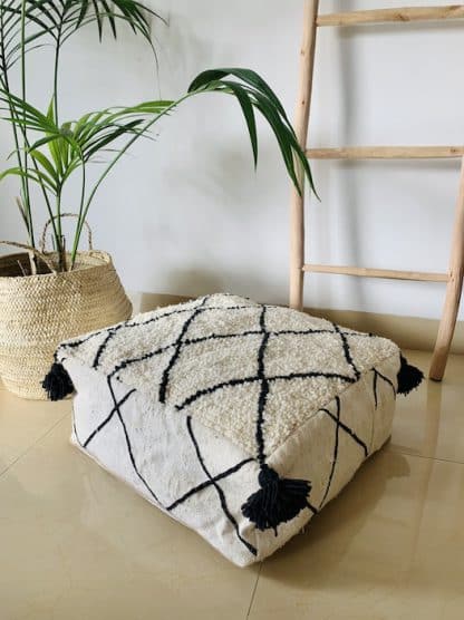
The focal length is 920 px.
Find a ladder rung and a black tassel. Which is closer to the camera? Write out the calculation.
Ladder rung: at (377, 272), depth ≈ 263.3 cm
Black tassel: at (276, 500), depth ≈ 177.5 cm
Comparison: 177.5 < 263.3
Closer to the camera: black tassel
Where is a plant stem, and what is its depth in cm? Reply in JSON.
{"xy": [114, 162], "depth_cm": 241.1}
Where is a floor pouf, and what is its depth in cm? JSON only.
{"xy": [231, 412], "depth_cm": 191.2}
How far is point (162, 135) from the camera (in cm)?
288.2
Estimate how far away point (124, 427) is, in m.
2.049
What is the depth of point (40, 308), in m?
2.403
